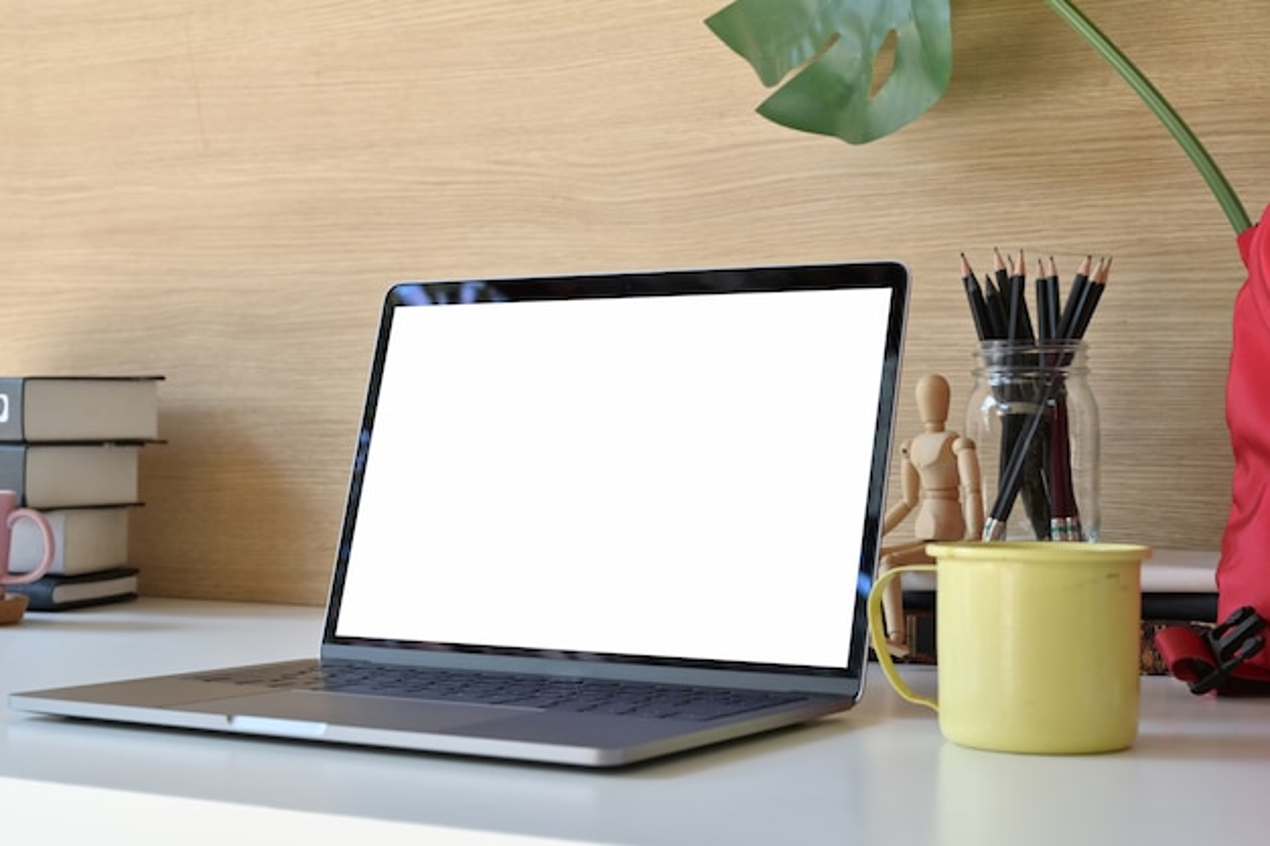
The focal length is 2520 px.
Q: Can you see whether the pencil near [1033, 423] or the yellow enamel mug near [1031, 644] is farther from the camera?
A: the pencil
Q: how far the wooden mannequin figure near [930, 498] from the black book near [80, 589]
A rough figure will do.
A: 2 ft
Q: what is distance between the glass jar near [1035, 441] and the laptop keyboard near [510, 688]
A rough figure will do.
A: 1 ft
